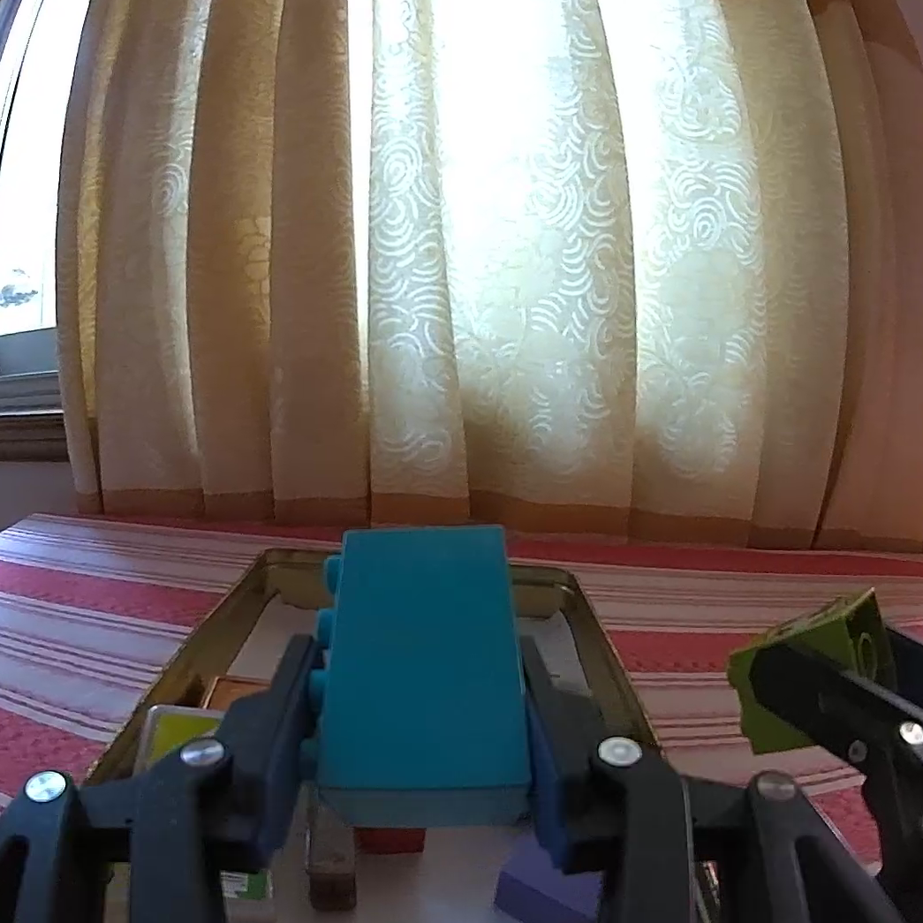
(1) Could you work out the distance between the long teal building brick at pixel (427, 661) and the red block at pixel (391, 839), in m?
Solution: approximately 0.116 m
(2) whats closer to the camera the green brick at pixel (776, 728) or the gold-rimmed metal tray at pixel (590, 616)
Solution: the green brick
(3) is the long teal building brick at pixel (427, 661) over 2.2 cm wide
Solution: yes
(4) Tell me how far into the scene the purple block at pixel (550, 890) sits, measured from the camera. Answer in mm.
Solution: approximately 138 mm
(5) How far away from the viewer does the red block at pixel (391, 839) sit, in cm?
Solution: approximately 17.3 cm
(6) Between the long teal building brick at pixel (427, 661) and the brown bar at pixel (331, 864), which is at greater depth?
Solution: the brown bar
